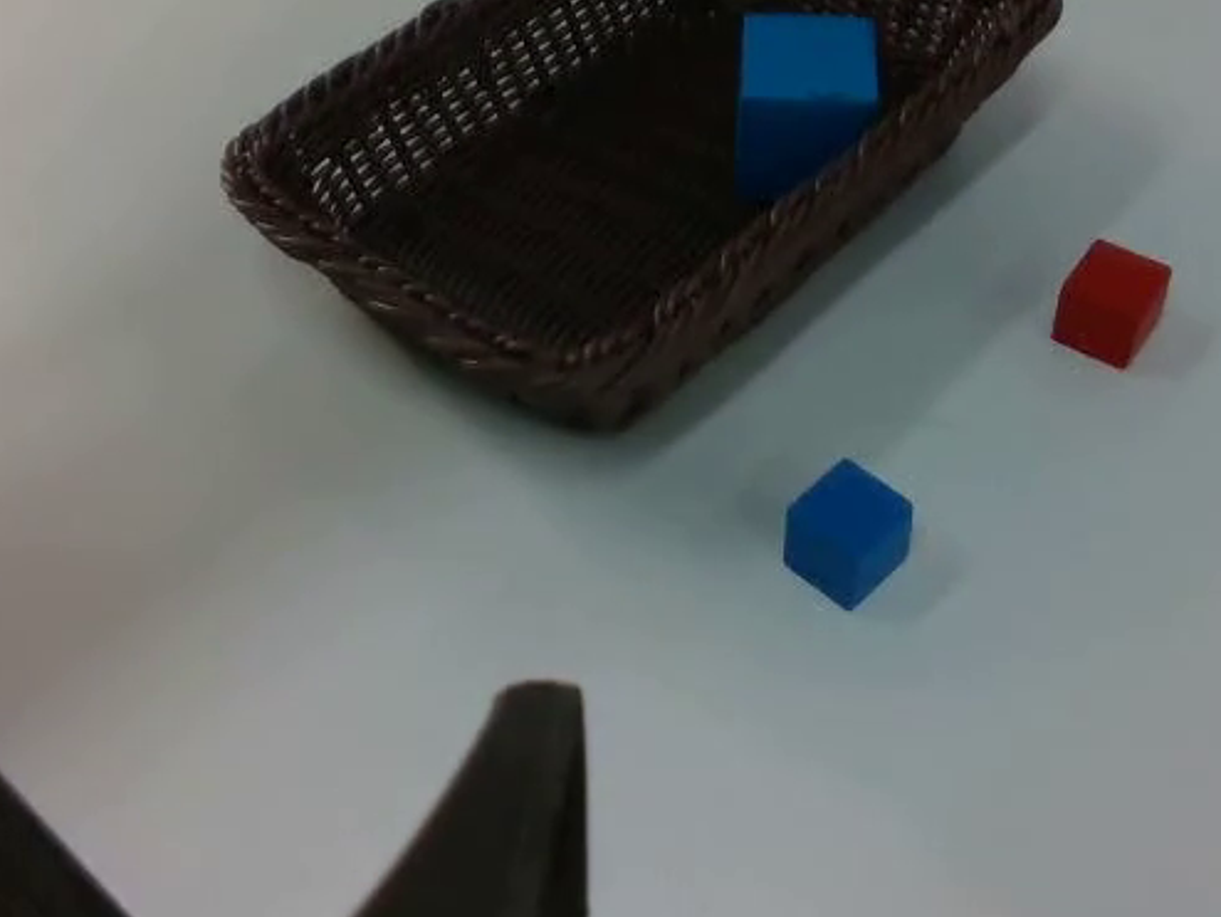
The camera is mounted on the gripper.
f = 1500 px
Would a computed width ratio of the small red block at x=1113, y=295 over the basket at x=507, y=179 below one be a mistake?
No.
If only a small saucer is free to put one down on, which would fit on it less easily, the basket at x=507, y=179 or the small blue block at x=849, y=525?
The basket.
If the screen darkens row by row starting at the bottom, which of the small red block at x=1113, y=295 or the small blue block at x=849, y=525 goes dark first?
The small blue block.
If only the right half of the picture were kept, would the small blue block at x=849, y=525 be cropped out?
No.
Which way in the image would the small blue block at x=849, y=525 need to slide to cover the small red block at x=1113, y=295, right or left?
Right.
